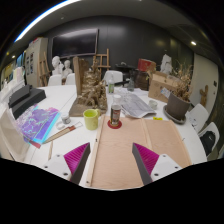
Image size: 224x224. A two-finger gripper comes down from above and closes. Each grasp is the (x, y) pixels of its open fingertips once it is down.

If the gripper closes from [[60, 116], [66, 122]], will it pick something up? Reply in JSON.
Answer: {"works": true}

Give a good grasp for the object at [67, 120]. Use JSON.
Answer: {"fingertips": [[60, 119], [71, 118]]}

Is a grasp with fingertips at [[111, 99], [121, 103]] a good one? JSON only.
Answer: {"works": true}

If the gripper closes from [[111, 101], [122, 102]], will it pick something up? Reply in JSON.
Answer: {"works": true}

